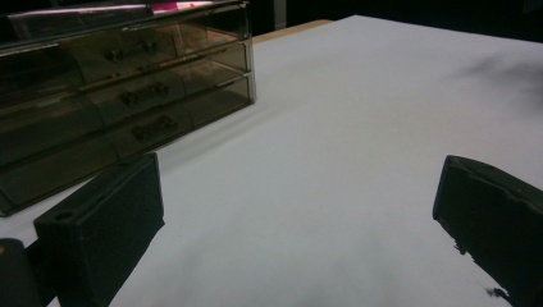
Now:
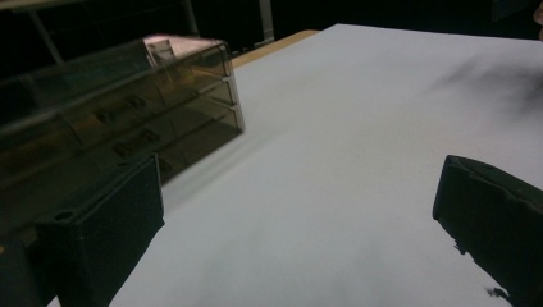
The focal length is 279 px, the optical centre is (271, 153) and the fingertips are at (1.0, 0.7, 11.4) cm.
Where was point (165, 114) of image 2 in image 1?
[177, 67]
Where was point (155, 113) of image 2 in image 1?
[166, 63]
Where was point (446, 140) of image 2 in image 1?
[458, 128]
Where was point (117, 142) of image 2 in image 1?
[123, 87]
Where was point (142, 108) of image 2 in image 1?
[154, 53]
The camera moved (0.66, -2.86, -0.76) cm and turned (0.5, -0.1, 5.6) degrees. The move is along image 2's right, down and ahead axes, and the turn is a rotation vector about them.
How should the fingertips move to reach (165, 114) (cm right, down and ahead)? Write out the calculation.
Same point in image 1: (177, 67)
Lens distortion: small
Without the rotation = (177, 67) rotated by (-0.5, 0.1, -5.6) degrees = (170, 79)
Shift in y = 79 - 114 = -35 px
Pixels from centre = 79 - 153 = -74 px
Depth = (focal length * move down - pixels from centre * move ahead) / shift = (279 * (-2.86) - (-74) * (-0.76)) / (-35) = (-797.94 - 56.24) / (-35) = -854.18 / (-35) = 24.4 cm
Right of the camera = (x - centre x) * depth / focal length = (165 - 271) * 24.4 / 279 = -9.3 cm
Down from the camera = (y - centre y) * depth / focal length = (114 - 153) * 24.4 / 279 = -3.4 cm
Offset = (right, down, depth) - fingertips = (-9.3, -3.4, 24.4) - (1.0, 0.7, 11.4) = (-10.3, -4.1, 13.0) cm
Would the fingertips close on that exact spot? no
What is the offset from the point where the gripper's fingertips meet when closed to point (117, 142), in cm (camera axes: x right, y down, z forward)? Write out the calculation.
Same point in image 1: (123, 87)
Lens distortion: small
Without the rotation = (123, 87) rotated by (-0.5, 0.1, -5.6) degrees = (118, 104)
Shift in y = 104 - 142 = -38 px
Pixels from centre = 104 - 153 = -49 px
Depth = (focal length * move down - pixels from centre * move ahead) / shift = (279 * (-2.86) - (-49) * (-0.76)) / (-38) = (-797.94 - 37.24) / (-38) = -835.18 / (-38) = 22.0 cm
Right of the camera: about -12.3 cm
Down from the camera: about -0.9 cm
Offset = (right, down, depth) - fingertips = (-12.3, -0.9, 22.0) - (1.0, 0.7, 11.4) = (-13.3, -1.6, 10.6) cm
Would the fingertips close on that exact spot? no
